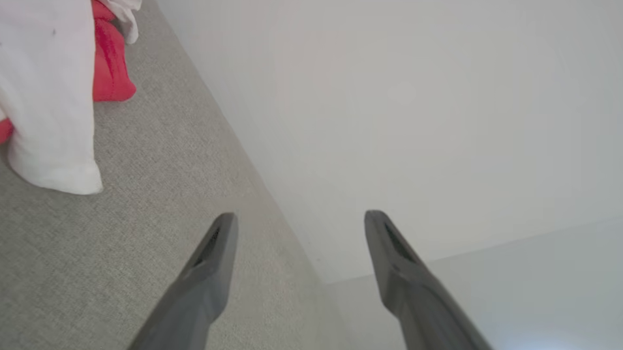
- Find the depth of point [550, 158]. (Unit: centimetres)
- 61.1 cm
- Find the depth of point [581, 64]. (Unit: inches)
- 19.7 in
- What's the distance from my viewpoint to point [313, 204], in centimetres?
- 71.2 cm
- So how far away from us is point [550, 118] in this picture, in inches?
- 22.1 in
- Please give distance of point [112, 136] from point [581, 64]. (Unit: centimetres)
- 64.8 cm
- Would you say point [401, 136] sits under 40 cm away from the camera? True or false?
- false
